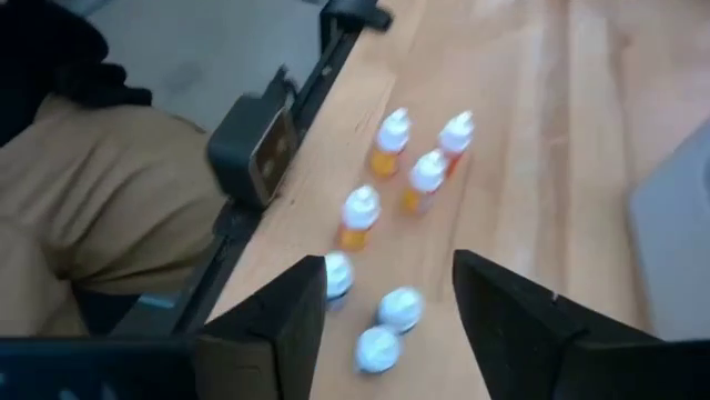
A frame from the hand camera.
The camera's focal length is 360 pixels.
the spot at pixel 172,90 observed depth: 128.7 cm.
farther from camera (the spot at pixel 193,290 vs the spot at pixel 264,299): The spot at pixel 193,290.
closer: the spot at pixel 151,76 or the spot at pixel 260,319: The spot at pixel 260,319.
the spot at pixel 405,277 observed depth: 20.4 cm.
